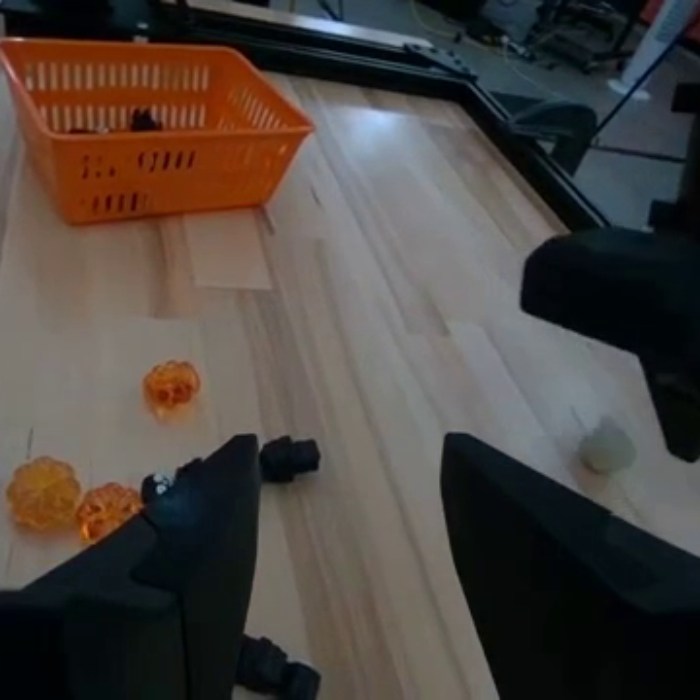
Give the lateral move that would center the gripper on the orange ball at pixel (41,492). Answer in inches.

Left 4 in.

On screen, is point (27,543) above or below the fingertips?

Below.

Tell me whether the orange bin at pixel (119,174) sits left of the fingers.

Yes.

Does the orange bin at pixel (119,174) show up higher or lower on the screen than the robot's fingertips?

Higher.

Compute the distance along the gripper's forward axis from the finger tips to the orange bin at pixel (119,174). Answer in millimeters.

237 mm.

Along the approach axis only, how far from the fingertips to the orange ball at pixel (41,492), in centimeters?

8 cm.

